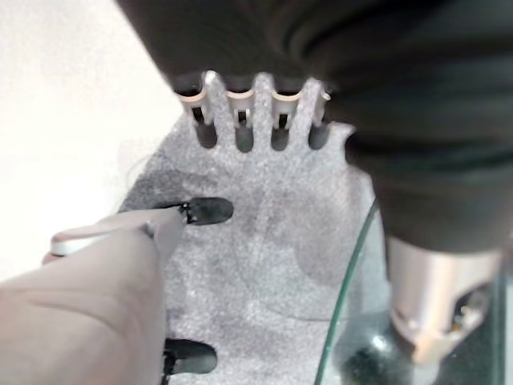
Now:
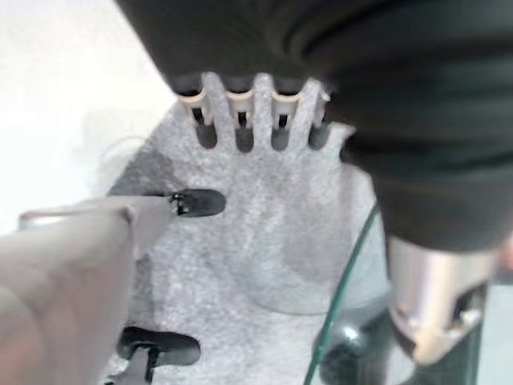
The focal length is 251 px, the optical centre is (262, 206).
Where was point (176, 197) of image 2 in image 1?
[185, 207]
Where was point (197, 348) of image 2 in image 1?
[213, 355]
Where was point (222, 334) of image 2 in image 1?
[237, 341]
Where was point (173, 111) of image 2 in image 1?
[178, 126]
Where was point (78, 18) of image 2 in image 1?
[88, 47]
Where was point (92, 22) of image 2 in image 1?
[101, 49]
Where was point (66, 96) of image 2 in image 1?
[80, 119]
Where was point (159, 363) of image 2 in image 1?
[176, 371]
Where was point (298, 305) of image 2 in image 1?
[313, 310]
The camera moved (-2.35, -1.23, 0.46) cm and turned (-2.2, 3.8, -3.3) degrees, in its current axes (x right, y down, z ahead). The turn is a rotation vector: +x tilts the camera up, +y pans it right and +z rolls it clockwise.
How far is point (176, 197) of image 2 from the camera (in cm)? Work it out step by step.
In image 1: (185, 207)
Lens distortion: small
With the camera's turn undone = (185, 207) rotated by (2.2, -3.8, 3.3) degrees = (167, 192)
Shift in x = 167 - 176 = -9 px, too small to triangulate
Depth by eye ≈ 56.1 cm
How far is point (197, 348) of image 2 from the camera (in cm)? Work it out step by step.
In image 1: (213, 355)
Lens distortion: small
With the camera's turn undone = (213, 355) rotated by (2.2, -3.8, 3.3) degrees = (188, 341)
Shift in x = 188 - 197 = -9 px, too small to triangulate
Depth by eye ≈ 62.9 cm
